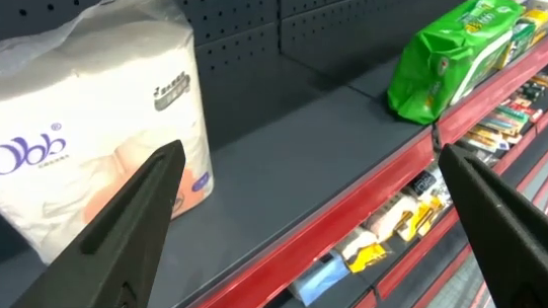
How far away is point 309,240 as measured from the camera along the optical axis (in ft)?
1.04

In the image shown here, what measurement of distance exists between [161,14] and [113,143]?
0.329 ft

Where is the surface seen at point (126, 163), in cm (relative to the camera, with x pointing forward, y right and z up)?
(25.3, -11.0, -0.7)

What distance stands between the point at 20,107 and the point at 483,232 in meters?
0.23

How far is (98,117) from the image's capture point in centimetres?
22.2

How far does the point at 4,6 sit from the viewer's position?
368 mm

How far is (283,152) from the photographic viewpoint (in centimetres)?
38.4

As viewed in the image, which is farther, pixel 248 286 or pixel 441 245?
pixel 441 245

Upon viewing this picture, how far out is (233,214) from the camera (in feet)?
1.04

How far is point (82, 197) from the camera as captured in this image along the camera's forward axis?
0.797ft

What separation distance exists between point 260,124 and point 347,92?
142mm

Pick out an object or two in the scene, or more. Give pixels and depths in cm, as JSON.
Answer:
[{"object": "dark shelf board", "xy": [290, 173], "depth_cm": 35.6}]

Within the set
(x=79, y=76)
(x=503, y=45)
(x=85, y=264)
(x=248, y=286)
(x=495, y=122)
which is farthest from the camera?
(x=495, y=122)

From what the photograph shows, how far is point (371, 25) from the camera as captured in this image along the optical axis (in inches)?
26.54

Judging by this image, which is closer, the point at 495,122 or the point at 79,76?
the point at 79,76

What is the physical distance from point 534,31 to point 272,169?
51.2 centimetres

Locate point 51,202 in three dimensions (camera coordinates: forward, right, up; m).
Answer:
(0.231, -0.151, -0.033)

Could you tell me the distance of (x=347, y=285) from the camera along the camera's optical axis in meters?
0.69
